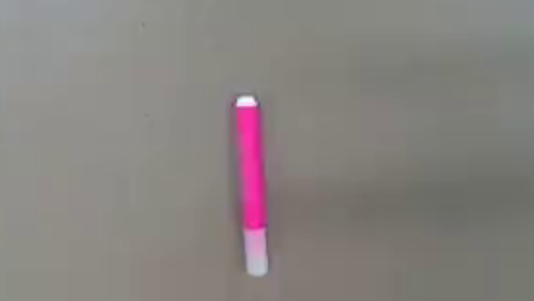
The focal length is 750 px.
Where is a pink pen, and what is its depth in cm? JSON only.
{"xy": [249, 186], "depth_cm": 54.7}
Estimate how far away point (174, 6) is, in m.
0.528
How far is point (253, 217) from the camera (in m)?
0.551
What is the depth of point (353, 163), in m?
0.551
